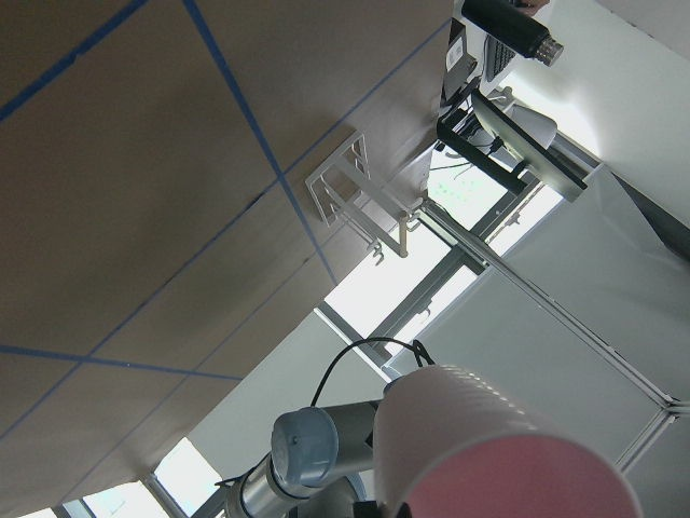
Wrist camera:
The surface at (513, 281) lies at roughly 148.5 centimetres from the camera.
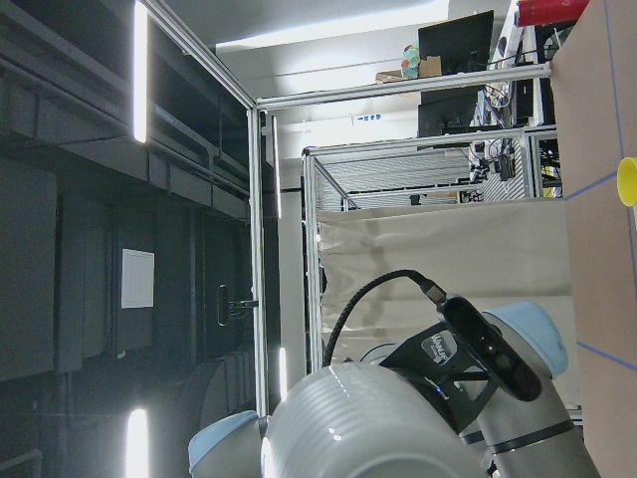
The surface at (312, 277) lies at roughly 201.6 centimetres from the camera.
